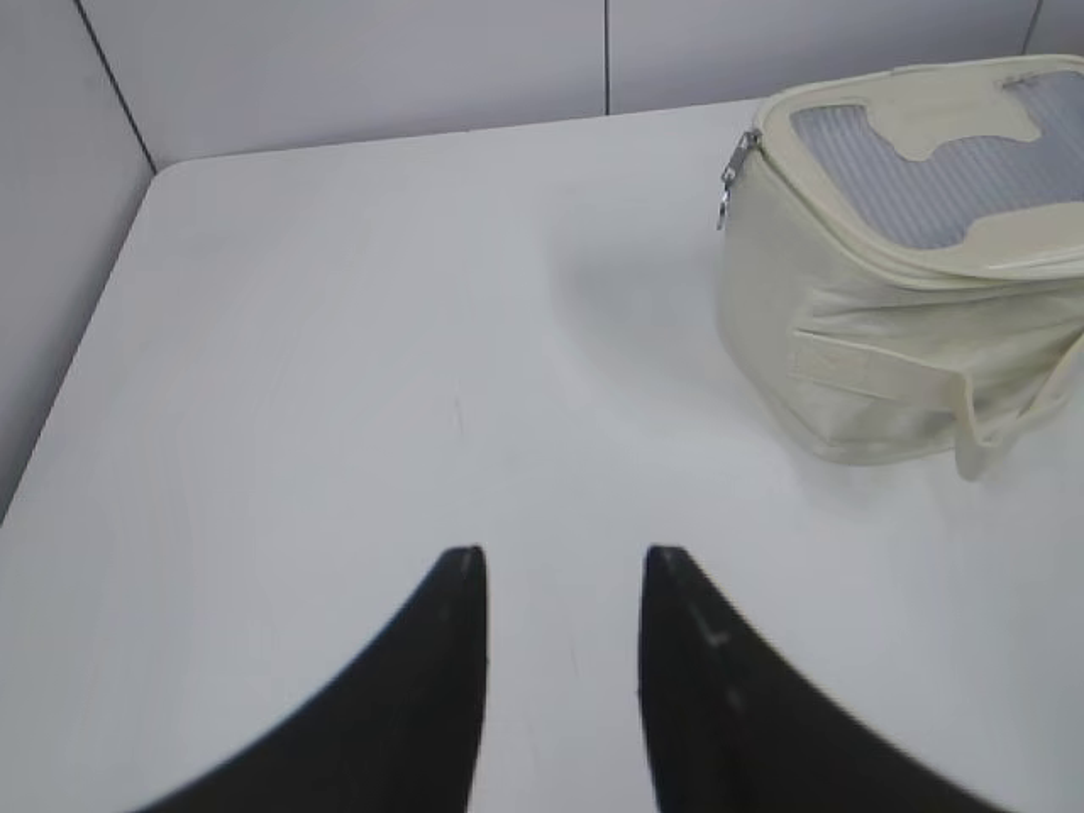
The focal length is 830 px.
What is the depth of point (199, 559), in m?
0.422
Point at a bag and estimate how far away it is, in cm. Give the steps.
Pixel: (881, 363)
Edge pixels: (900, 68), (900, 459)
Size in the image = 459 - 68 = 391 px
Actual size ~ 19.9 cm
Depth = focal length * actual size / size in the image = 830 * 19.9 / 391 = 42.2 cm
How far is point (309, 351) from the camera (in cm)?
52.4
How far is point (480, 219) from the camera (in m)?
0.612
